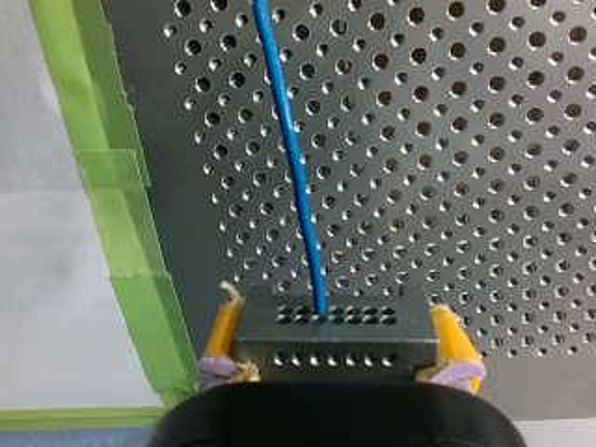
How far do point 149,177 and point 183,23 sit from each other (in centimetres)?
9.7

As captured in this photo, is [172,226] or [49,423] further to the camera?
[49,423]

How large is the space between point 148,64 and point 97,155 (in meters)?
0.069

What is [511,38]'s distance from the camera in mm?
288

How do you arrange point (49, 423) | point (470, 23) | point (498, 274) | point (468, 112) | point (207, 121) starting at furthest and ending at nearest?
point (49, 423), point (498, 274), point (207, 121), point (468, 112), point (470, 23)

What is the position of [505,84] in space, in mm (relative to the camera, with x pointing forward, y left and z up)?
(299, -112, 75)

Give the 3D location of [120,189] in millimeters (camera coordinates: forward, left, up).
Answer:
(362, 112, 22)

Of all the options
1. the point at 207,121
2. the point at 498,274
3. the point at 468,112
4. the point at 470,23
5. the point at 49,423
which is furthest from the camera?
the point at 49,423

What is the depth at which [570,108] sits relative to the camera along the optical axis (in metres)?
0.305

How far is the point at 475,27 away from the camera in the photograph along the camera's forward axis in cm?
29.0

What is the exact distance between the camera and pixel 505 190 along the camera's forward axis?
12.90 inches

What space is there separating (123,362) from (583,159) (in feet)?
1.161

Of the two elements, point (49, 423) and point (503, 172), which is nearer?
point (503, 172)

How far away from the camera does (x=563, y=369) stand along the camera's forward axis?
386 mm

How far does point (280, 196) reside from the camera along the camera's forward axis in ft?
1.153

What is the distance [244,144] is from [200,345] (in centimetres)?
16.6

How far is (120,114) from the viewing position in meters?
0.338

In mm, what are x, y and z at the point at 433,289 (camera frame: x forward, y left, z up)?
(368, -90, -44)

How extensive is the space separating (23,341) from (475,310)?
34.1 centimetres

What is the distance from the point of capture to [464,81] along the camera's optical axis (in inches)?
11.86

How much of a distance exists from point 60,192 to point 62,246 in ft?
0.138

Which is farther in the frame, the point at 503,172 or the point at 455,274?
the point at 455,274

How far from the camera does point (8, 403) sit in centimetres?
48.5
